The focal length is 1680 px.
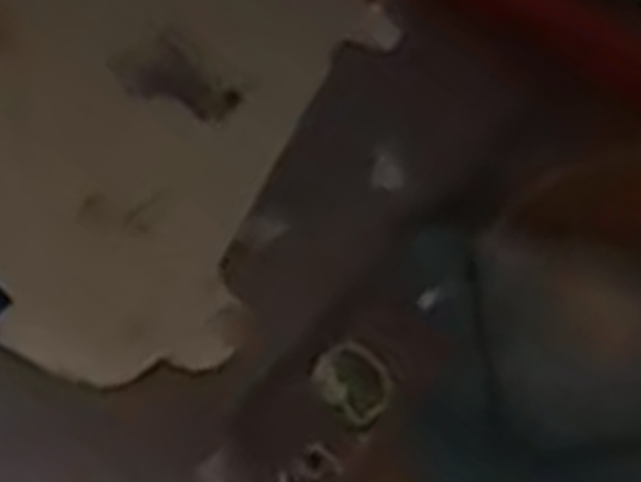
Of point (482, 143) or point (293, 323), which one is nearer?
point (293, 323)

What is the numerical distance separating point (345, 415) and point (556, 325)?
6.31 inches

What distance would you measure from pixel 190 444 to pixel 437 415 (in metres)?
0.173

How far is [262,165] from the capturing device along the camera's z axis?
1.103 meters

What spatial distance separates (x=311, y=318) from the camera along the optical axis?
3.541 ft

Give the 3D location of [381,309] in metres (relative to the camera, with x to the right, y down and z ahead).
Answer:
(0.039, 0.044, 1.099)

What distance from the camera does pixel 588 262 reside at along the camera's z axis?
45.50 inches

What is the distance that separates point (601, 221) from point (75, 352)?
391mm

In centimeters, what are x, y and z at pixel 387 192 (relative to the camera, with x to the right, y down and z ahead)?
(4.4, -3.2, 113.9)

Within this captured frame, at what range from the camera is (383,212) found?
3.707 ft

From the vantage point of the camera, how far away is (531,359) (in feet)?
3.647

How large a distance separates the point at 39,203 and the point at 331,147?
0.729ft

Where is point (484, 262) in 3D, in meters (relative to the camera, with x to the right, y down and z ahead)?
(0.108, 0.014, 1.139)

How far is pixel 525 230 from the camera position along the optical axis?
3.805ft

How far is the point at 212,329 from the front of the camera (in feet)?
3.411

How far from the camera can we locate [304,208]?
110.7 centimetres

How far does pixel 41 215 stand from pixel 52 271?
0.036 m

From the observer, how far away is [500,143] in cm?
118.6

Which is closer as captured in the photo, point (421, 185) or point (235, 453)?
point (235, 453)

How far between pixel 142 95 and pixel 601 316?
334mm
